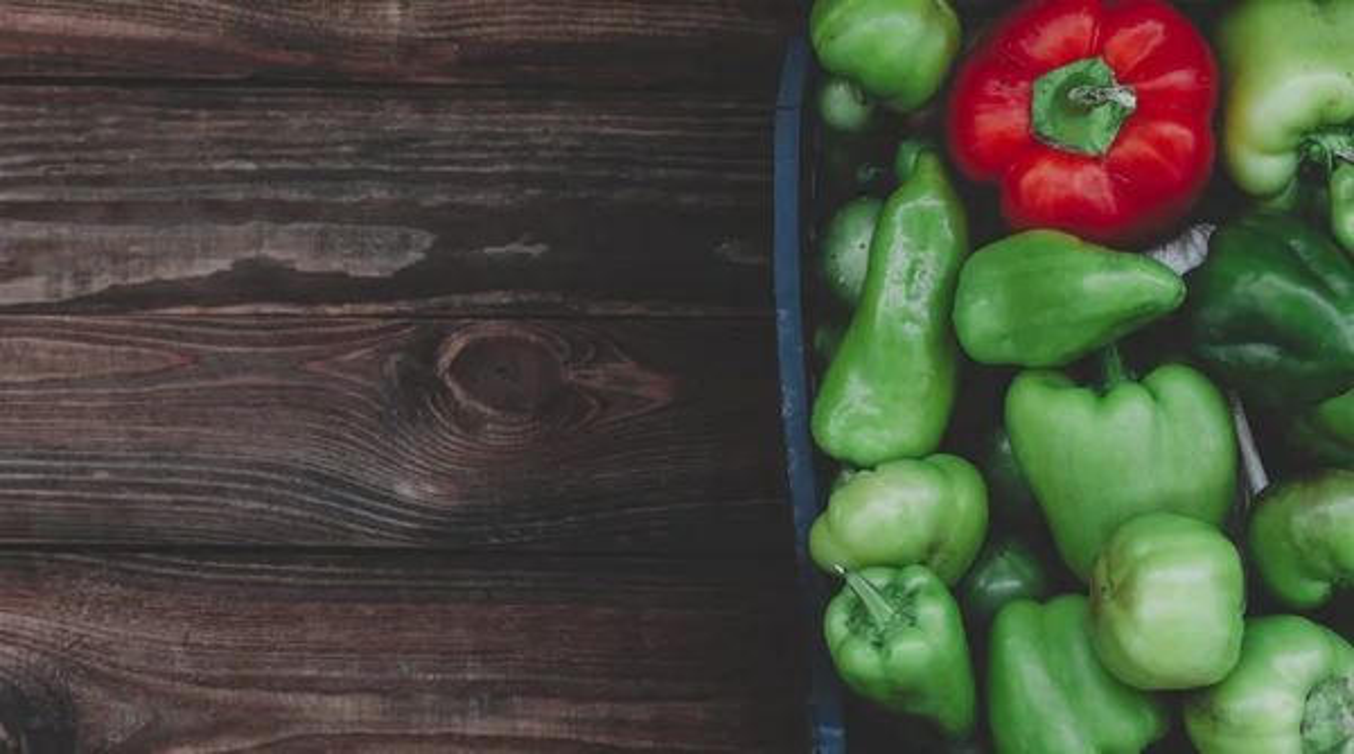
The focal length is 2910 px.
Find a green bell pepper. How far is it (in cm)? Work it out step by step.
Location: (901, 326)
Edges: (867, 466), (933, 145)
Size in the image = sqrt((933 - 867)^2 + (466 - 145)^2) = 328 px
Real size ≈ 11.5 cm
Depth = focal length * real size / size in the image = 2910 * 11.5 / 328 = 102.0 cm
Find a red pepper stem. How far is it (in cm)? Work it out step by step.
Location: (1079, 107)
Edges: (1030, 120), (1136, 93)
Size in the image = sqrt((1136 - 1030)^2 + (120 - 93)^2) = 109 px
Real size ≈ 3.8 cm
Depth = focal length * real size / size in the image = 2910 * 3.8 / 109 = 101.4 cm
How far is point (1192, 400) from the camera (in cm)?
99.5
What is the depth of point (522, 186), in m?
1.19
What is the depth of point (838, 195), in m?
1.08
